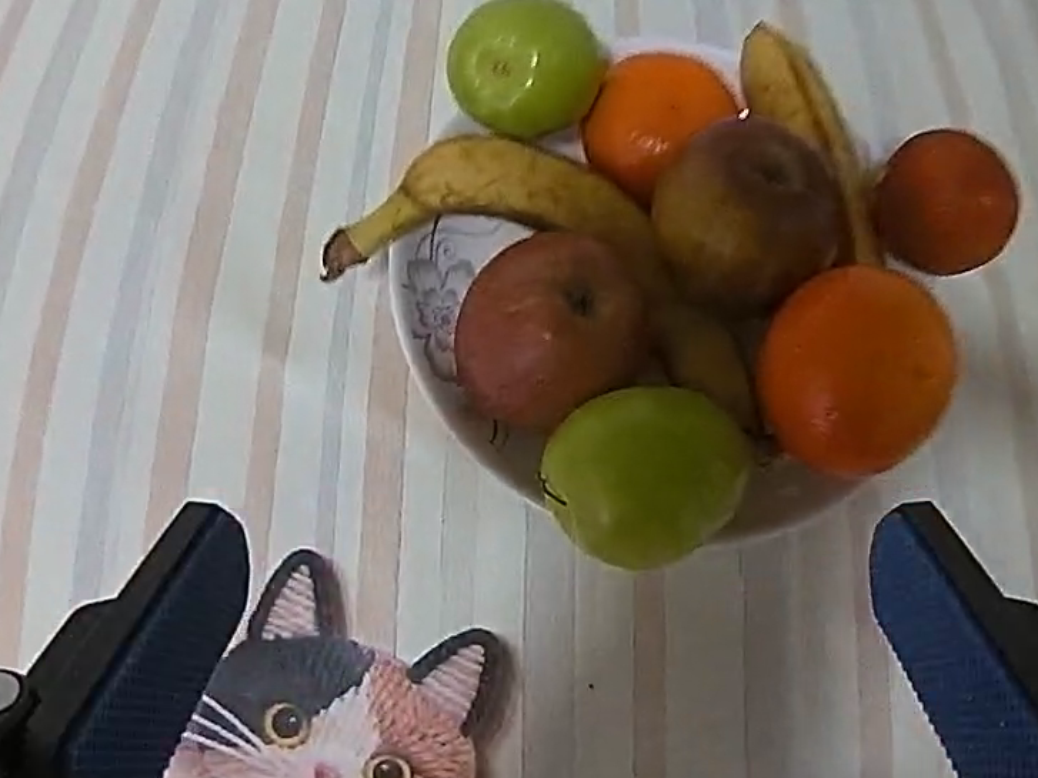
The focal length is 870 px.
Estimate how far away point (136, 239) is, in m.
0.330
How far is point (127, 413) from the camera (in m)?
0.299
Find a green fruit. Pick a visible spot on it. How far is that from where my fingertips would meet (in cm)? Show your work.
Where the fingertips would meet: at (552, 494), depth ≈ 13.1 cm
Green fruit: at (647, 467), depth ≈ 23.0 cm
Ahead = object depth - fingertip depth = 23.0 - 13.1 = 9.9 cm
Right of the fingertips ≈ 2.6 cm
Down from the fingertips ≈ 1.9 cm
Straight-line distance = √(ahead² + right² + down²) = √(9.9² + 2.6² + 1.9²) = 10.4 cm
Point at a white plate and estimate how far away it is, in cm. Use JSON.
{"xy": [433, 267], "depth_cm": 31.3}
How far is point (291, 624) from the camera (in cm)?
27.2
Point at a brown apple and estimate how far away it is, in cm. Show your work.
Pixel: (551, 331)
Edge pixels: (459, 381), (631, 277)
Size in the image = √((631 - 459)² + (381 - 277)²) = 201 px
Real size ≈ 6.2 cm
Distance from the camera = focal length · real size / size in the image = 870 · 6.2 / 201 = 26.8 cm
